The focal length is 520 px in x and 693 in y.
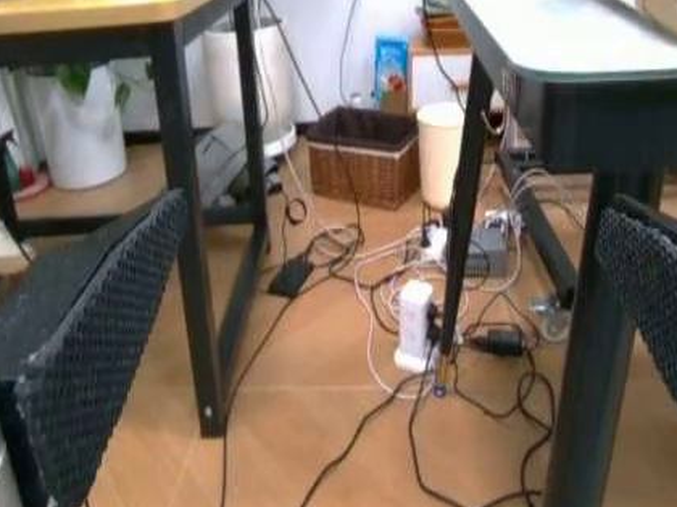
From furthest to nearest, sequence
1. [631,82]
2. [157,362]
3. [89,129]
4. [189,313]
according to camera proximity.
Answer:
[89,129] > [157,362] > [189,313] > [631,82]

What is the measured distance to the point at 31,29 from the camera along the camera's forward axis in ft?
3.031

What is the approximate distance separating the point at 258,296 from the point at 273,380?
0.339 metres

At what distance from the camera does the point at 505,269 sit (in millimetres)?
1644

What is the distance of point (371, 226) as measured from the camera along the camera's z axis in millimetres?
1959

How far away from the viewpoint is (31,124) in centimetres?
244.6

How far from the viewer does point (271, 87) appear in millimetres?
2362

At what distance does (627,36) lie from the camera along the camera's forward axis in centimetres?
32.6

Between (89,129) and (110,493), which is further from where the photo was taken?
(89,129)

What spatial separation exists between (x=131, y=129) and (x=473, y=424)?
2325 millimetres

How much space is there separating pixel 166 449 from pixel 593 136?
1.140 metres

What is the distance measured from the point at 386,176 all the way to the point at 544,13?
1620 mm

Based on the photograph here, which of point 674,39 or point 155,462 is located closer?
point 674,39

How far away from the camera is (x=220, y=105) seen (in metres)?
2.320

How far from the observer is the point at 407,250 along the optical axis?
1801 mm

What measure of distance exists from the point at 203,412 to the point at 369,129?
1.364 m

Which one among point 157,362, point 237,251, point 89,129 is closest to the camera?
point 157,362

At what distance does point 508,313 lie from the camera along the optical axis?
1507mm

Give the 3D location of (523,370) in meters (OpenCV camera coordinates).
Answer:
(0.471, 0.223, 1.327)

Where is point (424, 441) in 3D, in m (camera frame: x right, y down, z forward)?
(0.196, 0.315, 1.184)

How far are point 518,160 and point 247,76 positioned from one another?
3.558 feet

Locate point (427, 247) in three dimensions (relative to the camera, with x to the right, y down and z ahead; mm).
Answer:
(306, -17, 1761)

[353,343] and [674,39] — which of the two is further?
[353,343]
